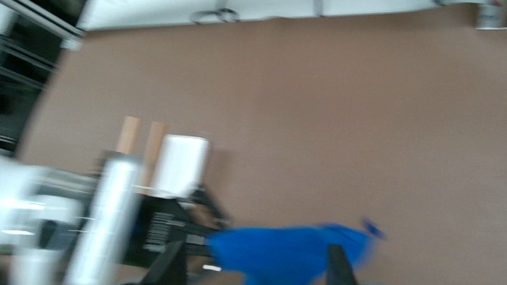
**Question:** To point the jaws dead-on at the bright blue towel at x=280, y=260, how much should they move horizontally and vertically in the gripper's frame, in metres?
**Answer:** Right: 0.012 m; down: 0.028 m

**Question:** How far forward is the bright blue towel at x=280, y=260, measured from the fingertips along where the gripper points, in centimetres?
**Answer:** 5.3 cm

